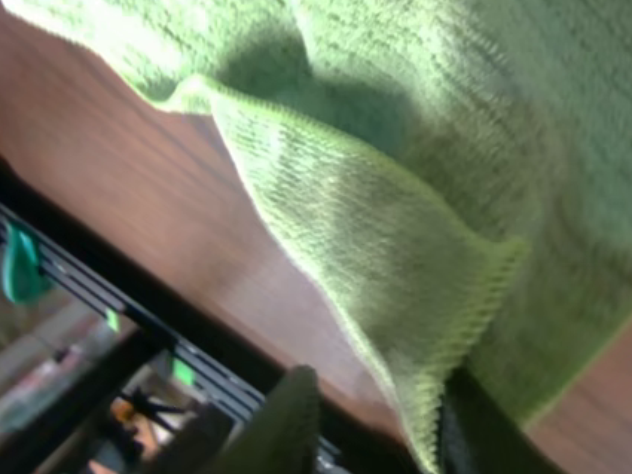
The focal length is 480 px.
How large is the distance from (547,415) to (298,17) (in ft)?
0.661

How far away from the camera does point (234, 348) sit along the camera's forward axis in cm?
32.7

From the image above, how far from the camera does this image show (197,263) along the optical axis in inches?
11.92

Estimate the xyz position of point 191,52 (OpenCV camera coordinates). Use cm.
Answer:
(-4.9, -7.3, 19.4)

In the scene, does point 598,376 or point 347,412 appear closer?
point 598,376

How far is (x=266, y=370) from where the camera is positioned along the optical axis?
32.2 cm

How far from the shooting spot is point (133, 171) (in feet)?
0.930

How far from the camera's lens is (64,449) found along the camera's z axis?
309 mm

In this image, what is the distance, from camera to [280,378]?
32.2cm

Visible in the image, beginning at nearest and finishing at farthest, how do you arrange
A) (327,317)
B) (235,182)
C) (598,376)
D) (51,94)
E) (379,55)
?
1. (379,55)
2. (598,376)
3. (235,182)
4. (327,317)
5. (51,94)

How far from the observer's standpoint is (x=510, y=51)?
4.74 inches

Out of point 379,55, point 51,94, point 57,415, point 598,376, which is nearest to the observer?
point 379,55

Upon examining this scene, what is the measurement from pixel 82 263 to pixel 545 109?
1.040ft

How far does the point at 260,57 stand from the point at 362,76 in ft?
0.149

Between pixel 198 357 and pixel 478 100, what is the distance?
0.266 meters

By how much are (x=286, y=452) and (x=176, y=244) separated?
0.799 ft

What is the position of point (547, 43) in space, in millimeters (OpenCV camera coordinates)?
(60, -50, 118)

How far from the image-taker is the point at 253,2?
0.167m

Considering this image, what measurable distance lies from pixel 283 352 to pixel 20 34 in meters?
0.229

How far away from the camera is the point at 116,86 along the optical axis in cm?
24.9

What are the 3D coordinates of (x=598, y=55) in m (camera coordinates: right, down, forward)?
(0.072, -0.046, 0.114)

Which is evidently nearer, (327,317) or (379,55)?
(379,55)

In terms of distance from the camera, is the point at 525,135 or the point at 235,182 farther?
the point at 235,182
